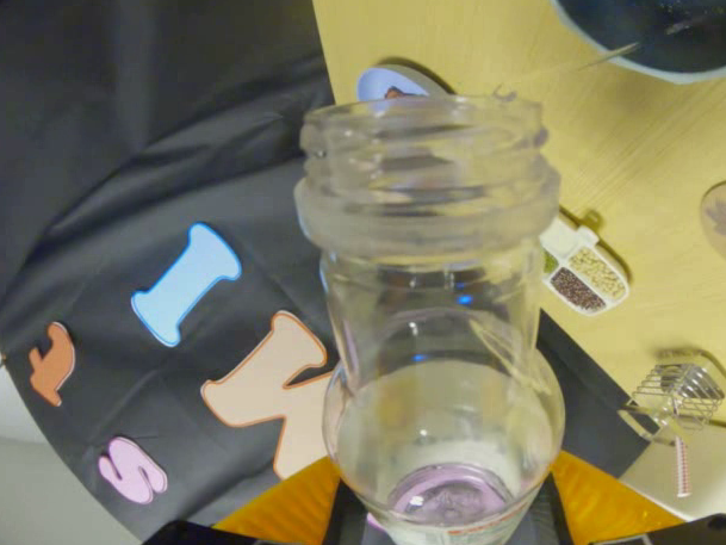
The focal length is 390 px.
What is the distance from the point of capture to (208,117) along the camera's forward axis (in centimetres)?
84.6

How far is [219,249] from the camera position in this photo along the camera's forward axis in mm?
785

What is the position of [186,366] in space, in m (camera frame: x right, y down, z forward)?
(-0.388, 0.216, 0.757)

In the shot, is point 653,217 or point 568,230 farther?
point 568,230

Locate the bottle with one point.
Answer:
[435,330]

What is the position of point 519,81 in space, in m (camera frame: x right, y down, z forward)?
(0.114, -0.180, 0.262)

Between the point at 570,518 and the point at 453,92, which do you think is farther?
the point at 453,92

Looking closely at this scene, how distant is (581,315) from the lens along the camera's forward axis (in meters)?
0.452

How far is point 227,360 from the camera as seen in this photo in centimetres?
73.5

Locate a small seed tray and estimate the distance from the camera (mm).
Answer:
(584,271), 354 mm

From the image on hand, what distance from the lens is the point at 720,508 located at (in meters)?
0.210

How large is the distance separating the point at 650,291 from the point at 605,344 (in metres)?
0.179

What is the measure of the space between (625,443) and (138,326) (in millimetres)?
1104

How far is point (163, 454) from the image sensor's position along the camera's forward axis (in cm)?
74.4

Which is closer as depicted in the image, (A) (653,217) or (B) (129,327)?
(A) (653,217)

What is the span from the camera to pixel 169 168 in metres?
0.840

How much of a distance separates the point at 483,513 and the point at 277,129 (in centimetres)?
88.5

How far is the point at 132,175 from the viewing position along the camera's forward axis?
2.799 ft

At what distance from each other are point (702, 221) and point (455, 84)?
260 mm
